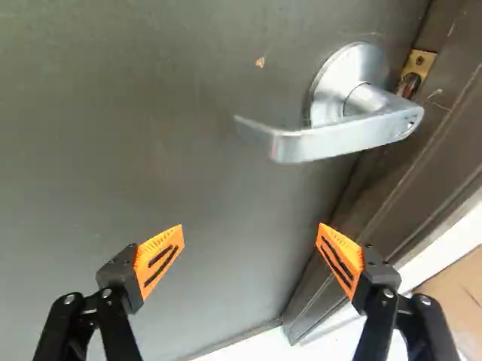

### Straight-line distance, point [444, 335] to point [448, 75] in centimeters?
about 18.9cm

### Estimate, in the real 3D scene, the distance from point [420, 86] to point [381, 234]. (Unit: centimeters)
about 17.7cm

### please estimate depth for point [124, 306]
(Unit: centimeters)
about 10.1cm

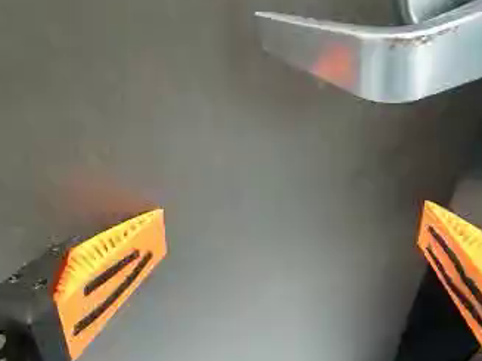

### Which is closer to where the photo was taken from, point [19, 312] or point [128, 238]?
point [19, 312]

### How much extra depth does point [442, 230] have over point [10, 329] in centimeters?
about 3.4cm

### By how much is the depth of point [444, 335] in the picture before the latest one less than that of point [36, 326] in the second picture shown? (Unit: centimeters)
4.1cm

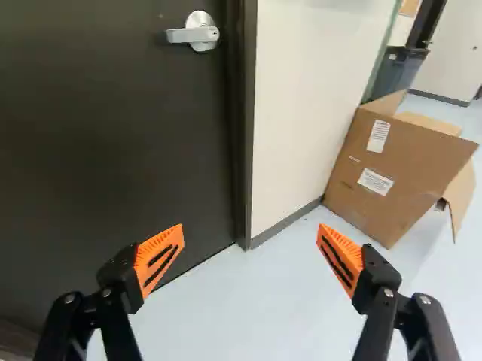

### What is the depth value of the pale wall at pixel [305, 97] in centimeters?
about 66.5cm

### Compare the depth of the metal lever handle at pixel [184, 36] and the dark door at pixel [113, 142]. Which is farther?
the dark door

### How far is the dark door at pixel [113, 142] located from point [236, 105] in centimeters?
about 35.0cm

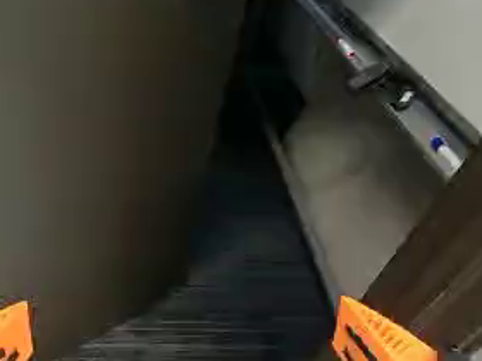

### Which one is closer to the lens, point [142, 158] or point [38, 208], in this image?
point [38, 208]

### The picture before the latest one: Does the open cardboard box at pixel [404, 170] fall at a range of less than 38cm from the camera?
no

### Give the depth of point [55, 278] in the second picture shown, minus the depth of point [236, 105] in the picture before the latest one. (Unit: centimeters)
-41.5cm

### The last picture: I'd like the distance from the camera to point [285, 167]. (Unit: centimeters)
about 188.4cm

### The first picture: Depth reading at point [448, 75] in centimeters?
about 14.0cm

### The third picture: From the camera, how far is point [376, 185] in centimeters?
about 93.5cm

